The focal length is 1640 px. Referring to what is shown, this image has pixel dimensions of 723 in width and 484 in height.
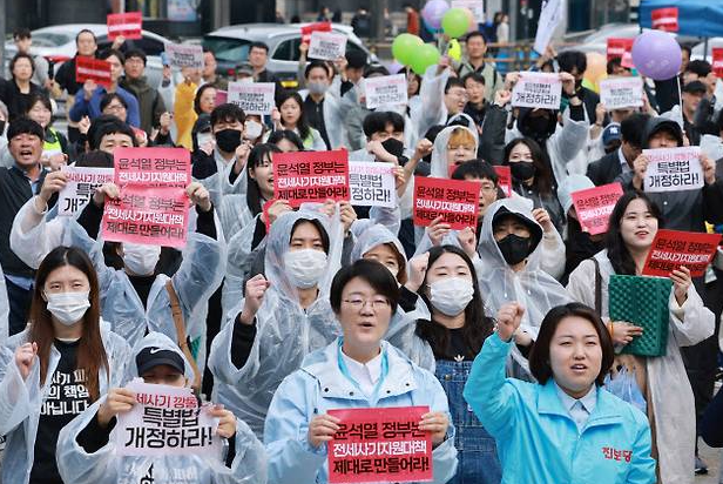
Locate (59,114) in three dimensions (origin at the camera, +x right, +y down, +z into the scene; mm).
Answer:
(-3905, -1646, 21178)

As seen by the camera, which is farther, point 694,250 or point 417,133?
point 417,133

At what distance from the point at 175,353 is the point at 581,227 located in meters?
3.69

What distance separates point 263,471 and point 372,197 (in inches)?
142

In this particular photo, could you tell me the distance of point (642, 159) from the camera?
352 inches

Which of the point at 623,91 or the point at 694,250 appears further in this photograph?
the point at 623,91

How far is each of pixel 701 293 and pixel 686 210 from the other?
0.56m

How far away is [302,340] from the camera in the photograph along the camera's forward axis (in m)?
6.33

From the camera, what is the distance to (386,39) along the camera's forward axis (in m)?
37.9

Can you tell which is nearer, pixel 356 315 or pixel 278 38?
pixel 356 315

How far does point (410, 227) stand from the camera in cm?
948

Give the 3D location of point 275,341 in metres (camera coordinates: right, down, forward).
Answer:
(-0.33, 0.38, 6.24)

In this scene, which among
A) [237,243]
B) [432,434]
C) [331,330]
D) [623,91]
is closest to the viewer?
[432,434]

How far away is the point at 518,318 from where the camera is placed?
5.19 metres

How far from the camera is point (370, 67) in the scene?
1507 centimetres

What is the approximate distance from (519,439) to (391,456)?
50 cm

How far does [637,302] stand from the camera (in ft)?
22.2

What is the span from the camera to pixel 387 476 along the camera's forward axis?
4.97 metres

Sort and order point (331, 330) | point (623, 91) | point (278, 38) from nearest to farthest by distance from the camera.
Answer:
point (331, 330)
point (623, 91)
point (278, 38)

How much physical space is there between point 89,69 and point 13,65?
1127mm

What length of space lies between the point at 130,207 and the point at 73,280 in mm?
1278

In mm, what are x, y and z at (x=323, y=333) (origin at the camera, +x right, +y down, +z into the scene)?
(-149, 355, 6389)

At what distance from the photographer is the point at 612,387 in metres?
6.70
